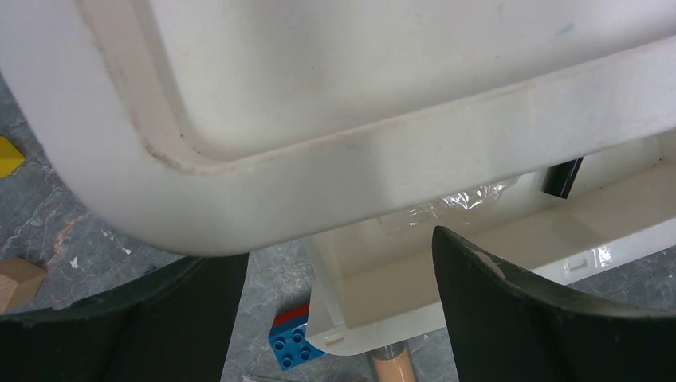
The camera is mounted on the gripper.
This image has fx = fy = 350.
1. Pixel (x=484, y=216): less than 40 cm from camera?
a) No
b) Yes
b) Yes
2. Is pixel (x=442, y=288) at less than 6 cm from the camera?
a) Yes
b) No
b) No
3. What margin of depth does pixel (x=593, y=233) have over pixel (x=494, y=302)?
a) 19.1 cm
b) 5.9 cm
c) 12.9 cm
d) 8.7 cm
c) 12.9 cm
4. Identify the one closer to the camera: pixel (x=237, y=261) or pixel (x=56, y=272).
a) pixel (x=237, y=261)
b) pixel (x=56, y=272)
a) pixel (x=237, y=261)
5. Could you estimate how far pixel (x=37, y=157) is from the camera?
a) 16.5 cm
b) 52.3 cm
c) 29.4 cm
c) 29.4 cm
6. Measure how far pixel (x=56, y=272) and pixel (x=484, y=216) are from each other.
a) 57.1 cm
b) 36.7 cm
b) 36.7 cm
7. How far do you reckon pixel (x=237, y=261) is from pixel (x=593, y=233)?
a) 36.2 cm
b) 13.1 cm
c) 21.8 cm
c) 21.8 cm
